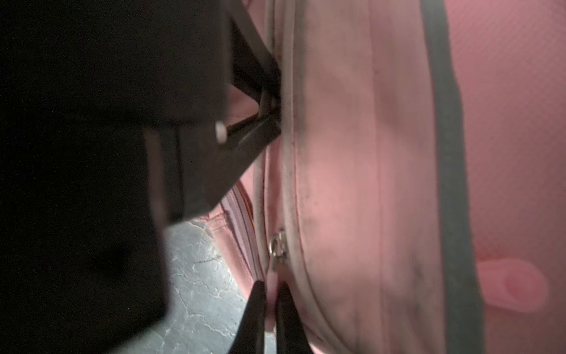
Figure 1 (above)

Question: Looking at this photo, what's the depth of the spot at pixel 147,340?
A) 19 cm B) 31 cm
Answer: A

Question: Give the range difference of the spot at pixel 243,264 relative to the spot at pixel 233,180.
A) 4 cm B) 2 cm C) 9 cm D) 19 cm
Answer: C

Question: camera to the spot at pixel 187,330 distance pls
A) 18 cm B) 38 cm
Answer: A

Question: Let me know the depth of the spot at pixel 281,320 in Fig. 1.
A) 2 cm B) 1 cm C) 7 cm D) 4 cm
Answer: C

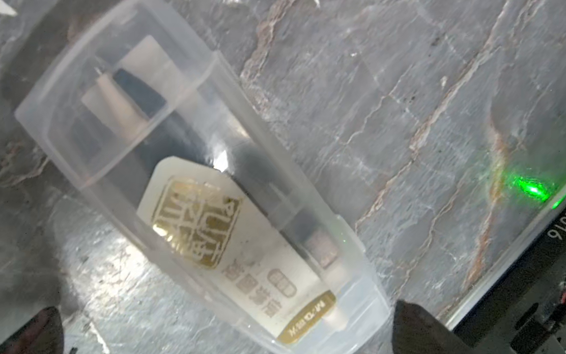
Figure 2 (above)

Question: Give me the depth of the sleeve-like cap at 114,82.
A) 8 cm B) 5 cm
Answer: A

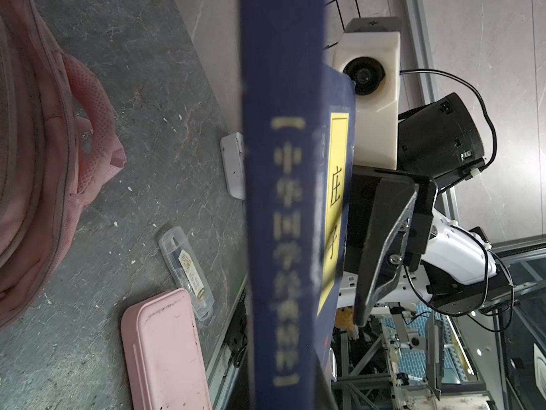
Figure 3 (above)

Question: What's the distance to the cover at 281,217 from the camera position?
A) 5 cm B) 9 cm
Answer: A

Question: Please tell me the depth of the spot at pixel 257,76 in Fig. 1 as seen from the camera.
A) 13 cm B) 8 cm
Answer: B

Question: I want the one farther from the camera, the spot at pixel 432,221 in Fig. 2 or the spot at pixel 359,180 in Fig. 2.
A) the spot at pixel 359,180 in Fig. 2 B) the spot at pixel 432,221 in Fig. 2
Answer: B

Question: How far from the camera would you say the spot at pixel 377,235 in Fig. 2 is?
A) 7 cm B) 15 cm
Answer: B

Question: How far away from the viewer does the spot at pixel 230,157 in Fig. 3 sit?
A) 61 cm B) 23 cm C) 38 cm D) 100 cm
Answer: A

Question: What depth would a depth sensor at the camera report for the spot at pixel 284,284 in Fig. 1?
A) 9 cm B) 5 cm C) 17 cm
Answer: A

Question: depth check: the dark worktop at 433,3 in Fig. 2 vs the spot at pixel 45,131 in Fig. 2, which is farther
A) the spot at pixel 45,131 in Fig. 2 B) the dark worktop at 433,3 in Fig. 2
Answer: B

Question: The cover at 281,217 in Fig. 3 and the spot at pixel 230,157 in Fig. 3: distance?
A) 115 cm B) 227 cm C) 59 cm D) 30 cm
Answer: C

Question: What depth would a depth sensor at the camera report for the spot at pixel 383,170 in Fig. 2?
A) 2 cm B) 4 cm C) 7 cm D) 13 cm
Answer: D

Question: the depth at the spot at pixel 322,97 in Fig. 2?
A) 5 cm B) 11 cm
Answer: B

